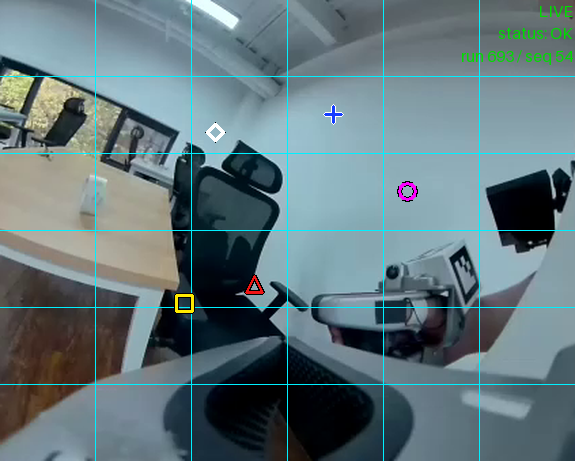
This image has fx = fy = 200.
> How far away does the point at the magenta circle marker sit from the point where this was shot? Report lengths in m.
0.868
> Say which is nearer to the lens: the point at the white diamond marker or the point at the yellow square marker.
point at the yellow square marker
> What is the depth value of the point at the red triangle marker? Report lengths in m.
1.439
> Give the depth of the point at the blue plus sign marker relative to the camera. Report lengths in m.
1.421
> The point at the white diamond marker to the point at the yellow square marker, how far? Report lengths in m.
3.009
